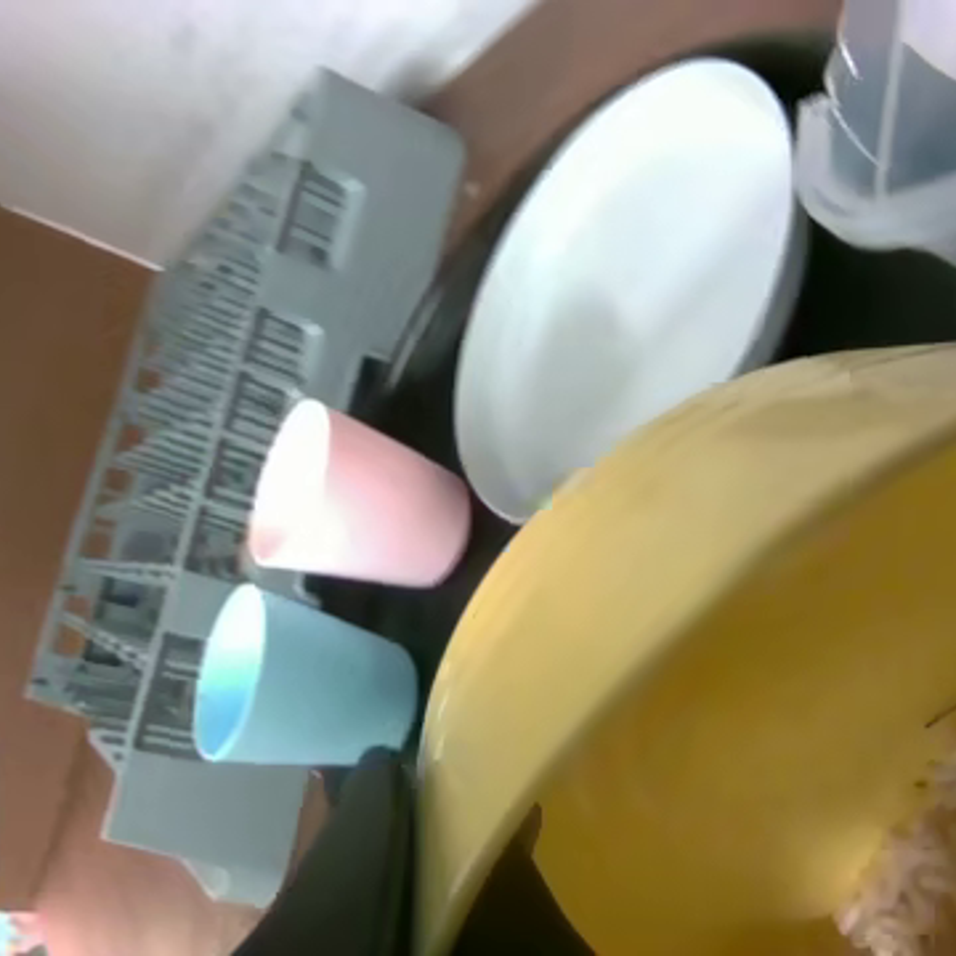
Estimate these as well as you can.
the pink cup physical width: 6 centimetres.
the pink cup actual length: 10 centimetres.
